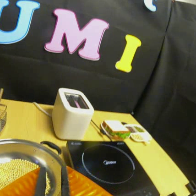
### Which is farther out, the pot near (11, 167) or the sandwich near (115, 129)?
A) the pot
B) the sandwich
B)

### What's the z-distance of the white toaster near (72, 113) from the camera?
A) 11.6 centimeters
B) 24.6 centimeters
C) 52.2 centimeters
C)

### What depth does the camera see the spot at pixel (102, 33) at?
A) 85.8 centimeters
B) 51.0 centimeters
A)

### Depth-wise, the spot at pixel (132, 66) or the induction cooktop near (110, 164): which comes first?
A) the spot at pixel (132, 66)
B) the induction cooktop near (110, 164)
B)

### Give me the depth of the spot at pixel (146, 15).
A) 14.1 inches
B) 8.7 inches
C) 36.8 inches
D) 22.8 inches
C)

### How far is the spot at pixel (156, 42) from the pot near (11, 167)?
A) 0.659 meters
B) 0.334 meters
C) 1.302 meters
C)

